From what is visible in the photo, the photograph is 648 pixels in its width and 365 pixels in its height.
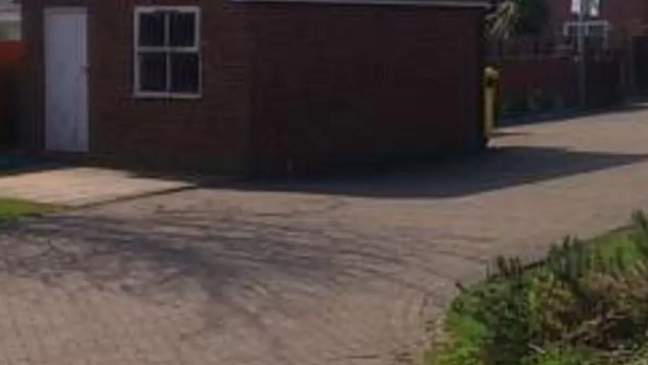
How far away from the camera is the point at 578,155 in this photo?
22684 millimetres

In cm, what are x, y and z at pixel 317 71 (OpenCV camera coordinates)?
(-8, -148, 1975)

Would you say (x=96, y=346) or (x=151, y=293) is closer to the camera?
(x=96, y=346)

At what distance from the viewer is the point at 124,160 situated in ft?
66.1

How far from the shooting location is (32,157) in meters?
21.4

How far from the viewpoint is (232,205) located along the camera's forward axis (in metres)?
16.0

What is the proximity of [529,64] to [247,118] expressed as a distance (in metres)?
18.9

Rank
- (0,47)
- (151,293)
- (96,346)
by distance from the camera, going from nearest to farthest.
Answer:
1. (96,346)
2. (151,293)
3. (0,47)

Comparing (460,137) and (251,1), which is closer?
(251,1)

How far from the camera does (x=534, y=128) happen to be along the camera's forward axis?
29.7 metres

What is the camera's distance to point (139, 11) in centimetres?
1989

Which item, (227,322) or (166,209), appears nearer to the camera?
(227,322)

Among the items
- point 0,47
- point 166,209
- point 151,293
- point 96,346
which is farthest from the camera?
point 0,47

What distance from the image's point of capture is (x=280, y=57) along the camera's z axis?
1917cm

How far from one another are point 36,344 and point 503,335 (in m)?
2.88

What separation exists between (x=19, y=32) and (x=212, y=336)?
1747cm

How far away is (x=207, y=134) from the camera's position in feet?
63.2

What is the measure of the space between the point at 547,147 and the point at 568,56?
15.3 meters

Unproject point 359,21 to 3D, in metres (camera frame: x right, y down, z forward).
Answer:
(0.50, -2.23, 20.58)

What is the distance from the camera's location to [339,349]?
873 centimetres

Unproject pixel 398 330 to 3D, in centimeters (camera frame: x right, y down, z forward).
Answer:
(47, 92, 932)

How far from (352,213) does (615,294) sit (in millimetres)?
7608

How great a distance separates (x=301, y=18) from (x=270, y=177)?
222 cm
